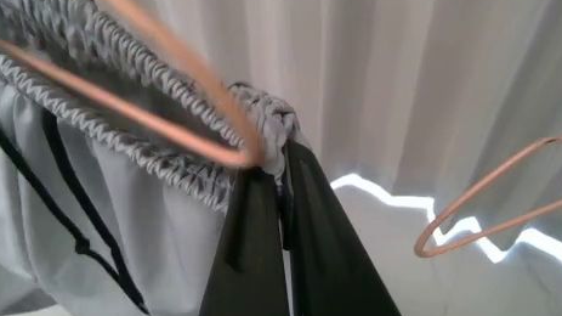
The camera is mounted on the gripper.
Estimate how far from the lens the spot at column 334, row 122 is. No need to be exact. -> 129 cm
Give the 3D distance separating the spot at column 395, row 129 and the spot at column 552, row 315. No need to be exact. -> 65 cm
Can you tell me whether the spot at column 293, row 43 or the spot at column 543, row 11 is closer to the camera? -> the spot at column 543, row 11
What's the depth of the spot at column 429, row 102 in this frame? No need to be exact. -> 112 cm
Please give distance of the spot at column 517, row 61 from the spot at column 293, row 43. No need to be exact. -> 59 cm
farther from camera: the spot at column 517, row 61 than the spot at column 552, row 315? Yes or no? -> no
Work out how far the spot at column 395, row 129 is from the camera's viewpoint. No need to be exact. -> 123 cm
